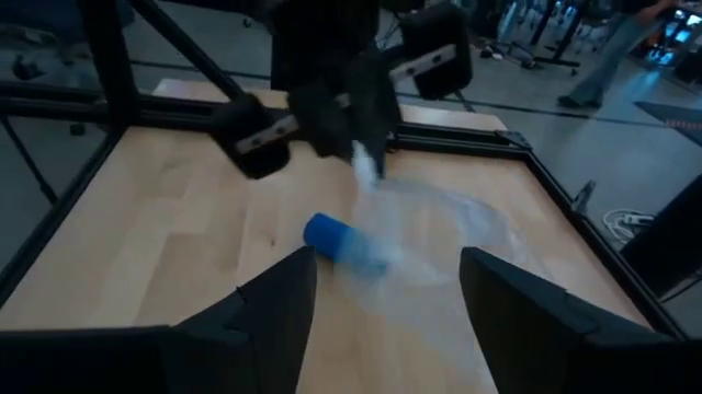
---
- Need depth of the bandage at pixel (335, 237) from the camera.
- About 421 mm.
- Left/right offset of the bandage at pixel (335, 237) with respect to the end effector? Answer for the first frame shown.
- 34 mm left.
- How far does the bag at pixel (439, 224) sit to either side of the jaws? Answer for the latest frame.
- 113 mm right.
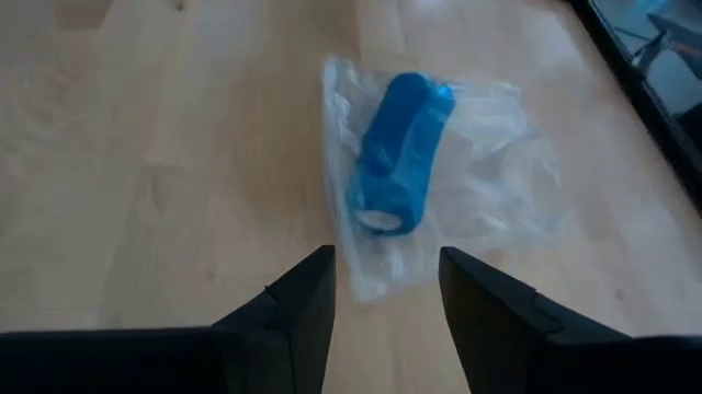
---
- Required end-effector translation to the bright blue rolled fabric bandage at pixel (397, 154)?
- 12 mm right, then 11 mm up, then 89 mm forward.
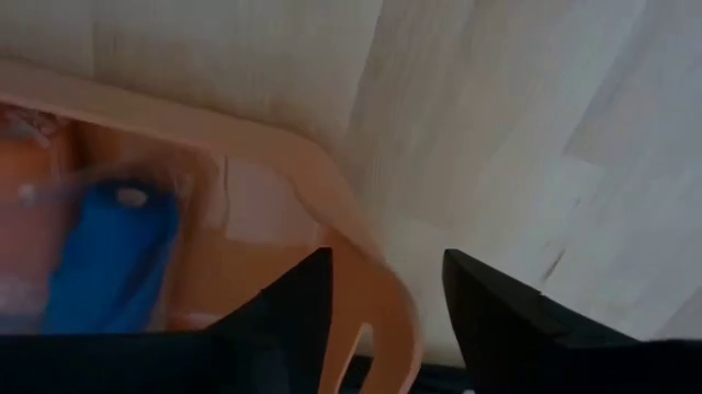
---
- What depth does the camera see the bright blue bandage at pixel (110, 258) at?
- About 164 mm.
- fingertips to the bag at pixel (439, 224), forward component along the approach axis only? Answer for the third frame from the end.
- About 378 mm.
